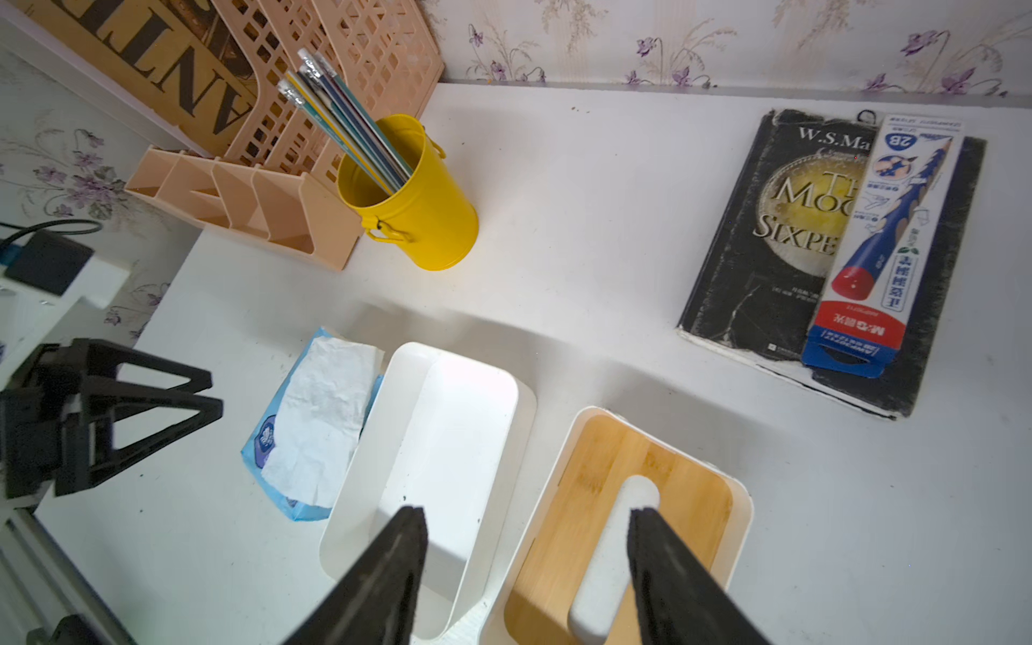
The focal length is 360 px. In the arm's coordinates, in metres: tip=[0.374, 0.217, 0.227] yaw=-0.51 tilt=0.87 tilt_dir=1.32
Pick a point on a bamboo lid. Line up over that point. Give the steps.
Bamboo lid: at (614, 503)
Where the gripper would land: (598, 489)
Offset right in the picture ≈ 0.011 m
Offset up in the picture ≈ -0.010 m
Picture right, in the arm's axes = (cos(yaw), sin(yaw)) = (cos(-0.51), sin(-0.51)) = (0.873, -0.488)
Picture up, in the arm's axes = (-sin(yaw), cos(yaw)) = (0.488, 0.873)
Move = offset right × picture right + offset up × picture up = 0.011 × (0.873, -0.488) + (-0.010) × (0.488, 0.873) = (0.005, -0.014) m
Goal = tip + move = (0.374, 0.217) + (0.005, -0.014) = (0.379, 0.203) m
Distance to move = √(0.005² + (-0.014)²) = 0.015 m
Lined up to begin with (within 0.02 m)? 0.015 < 0.02, so yes
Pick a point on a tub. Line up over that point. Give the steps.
Tub: at (442, 447)
Where the gripper would land: (598, 489)
Offset right in the picture ≈ -0.145 m
Offset up in the picture ≈ 0.030 m
Picture right, in the arm's axes = (cos(yaw), sin(yaw)) = (cos(-0.51), sin(-0.51)) = (0.873, -0.488)
Picture up, in the arm's axes = (-sin(yaw), cos(yaw)) = (0.488, 0.873)
Move = offset right × picture right + offset up × picture up = -0.145 × (0.873, -0.488) + 0.030 × (0.488, 0.873) = (-0.112, 0.097) m
Goal = tip + move = (0.374, 0.217) + (-0.112, 0.097) = (0.262, 0.314) m
Distance to move = √((-0.112)² + 0.097²) = 0.148 m
Lined up to begin with (within 0.02 m)? 0.148 ≥ 0.02, so no
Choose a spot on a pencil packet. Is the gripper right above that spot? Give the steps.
Pencil packet: at (877, 245)
Where the gripper would land: (598, 489)
Offset right in the picture ≈ 0.212 m
Offset up in the picture ≈ 0.155 m
Picture right, in the arm's axes = (cos(yaw), sin(yaw)) = (cos(-0.51), sin(-0.51)) = (0.873, -0.488)
Picture up, in the arm's axes = (-sin(yaw), cos(yaw)) = (0.488, 0.873)
Move = offset right × picture right + offset up × picture up = 0.212 × (0.873, -0.488) + 0.155 × (0.488, 0.873) = (0.261, 0.032) m
Goal = tip + move = (0.374, 0.217) + (0.261, 0.032) = (0.635, 0.249) m
Distance to move = √(0.261² + 0.032²) = 0.263 m
Lined up (within 0.02 m)? 0.263 ≥ 0.02, so no
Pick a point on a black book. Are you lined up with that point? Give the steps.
Black book: at (826, 251)
Where the gripper would land: (598, 489)
Offset right in the picture ≈ 0.190 m
Offset up in the picture ≈ 0.165 m
Picture right, in the arm's axes = (cos(yaw), sin(yaw)) = (cos(-0.51), sin(-0.51)) = (0.873, -0.488)
Picture up, in the arm's axes = (-sin(yaw), cos(yaw)) = (0.488, 0.873)
Move = offset right × picture right + offset up × picture up = 0.190 × (0.873, -0.488) + 0.165 × (0.488, 0.873) = (0.246, 0.051) m
Goal = tip + move = (0.374, 0.217) + (0.246, 0.051) = (0.620, 0.268) m
Distance to move = √(0.246² + 0.051²) = 0.251 m
Lined up (within 0.02 m)? 0.251 ≥ 0.02, so no
